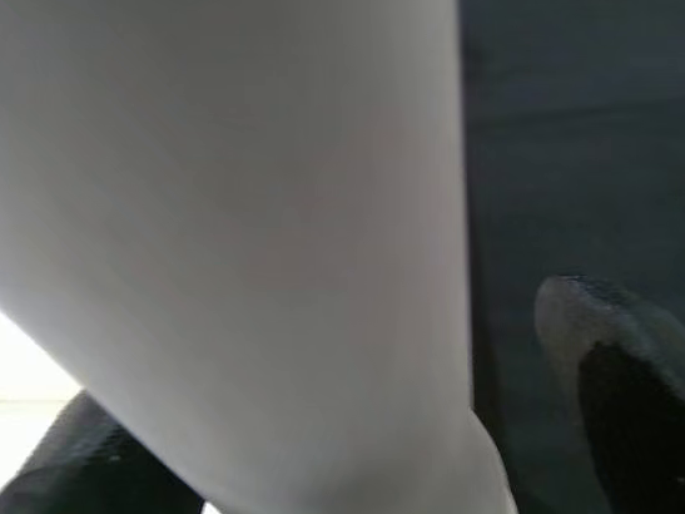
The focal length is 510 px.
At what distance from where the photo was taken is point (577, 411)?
0.082 metres

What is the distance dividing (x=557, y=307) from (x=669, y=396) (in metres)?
0.029

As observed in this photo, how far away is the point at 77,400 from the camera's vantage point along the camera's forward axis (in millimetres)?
69

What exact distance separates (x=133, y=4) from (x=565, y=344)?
8.0cm

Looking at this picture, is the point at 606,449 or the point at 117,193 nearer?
the point at 117,193

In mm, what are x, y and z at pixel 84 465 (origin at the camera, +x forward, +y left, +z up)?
(60, 30, -24)

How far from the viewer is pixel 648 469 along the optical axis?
0.066 m

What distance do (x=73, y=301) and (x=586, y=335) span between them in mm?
72

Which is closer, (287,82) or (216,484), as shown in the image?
(287,82)

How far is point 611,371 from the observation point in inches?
2.84

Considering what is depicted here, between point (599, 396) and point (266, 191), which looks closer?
point (266, 191)

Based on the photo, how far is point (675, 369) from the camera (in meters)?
0.064

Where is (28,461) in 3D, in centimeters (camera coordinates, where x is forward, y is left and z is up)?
(6.2, 3.8, -2.5)

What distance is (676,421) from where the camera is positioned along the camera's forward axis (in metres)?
0.062

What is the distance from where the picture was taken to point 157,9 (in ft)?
0.136

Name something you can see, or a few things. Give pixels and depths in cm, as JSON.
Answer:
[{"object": "leg", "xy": [222, 220], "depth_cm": 5.0}]

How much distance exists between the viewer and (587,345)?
7.9cm

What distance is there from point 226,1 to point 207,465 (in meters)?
0.054
